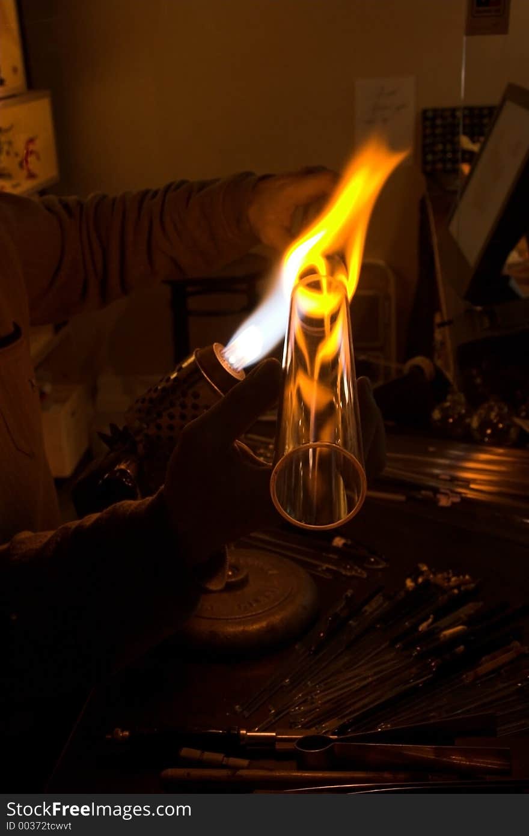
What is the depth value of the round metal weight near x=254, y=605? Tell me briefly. 1092 millimeters from the camera.
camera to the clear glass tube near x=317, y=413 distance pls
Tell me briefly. It's 846 millimeters away.
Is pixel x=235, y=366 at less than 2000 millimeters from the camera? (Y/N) Y
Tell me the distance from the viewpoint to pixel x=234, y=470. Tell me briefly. I'd estimate 895 millimeters.
